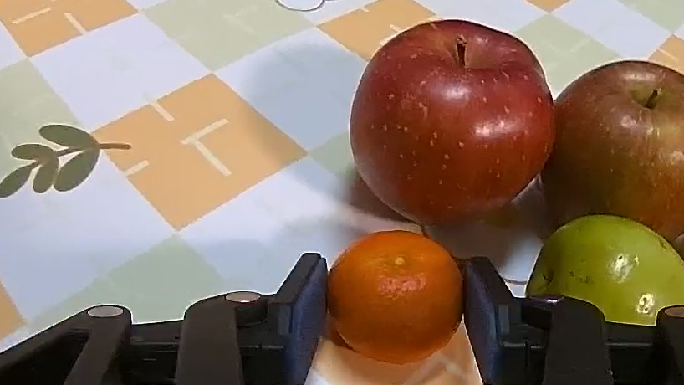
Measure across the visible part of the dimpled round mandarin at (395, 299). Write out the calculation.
True size ≈ 3.6 cm
Endpoints: (395, 230), (395, 366)
Size in pixels = 366 − 230 = 136 px
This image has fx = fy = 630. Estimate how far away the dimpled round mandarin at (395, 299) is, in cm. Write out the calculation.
Depth = focal length × true size / size in pixels = 630 × 3.6 / 136 = 16.7 cm
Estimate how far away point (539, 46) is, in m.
0.297
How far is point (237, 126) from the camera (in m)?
0.222
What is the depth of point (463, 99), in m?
0.169
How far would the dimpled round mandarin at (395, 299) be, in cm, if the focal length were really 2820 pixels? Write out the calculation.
Depth = focal length × true size / size in pixels = 2820 × 3.6 / 136 = 74.6 cm
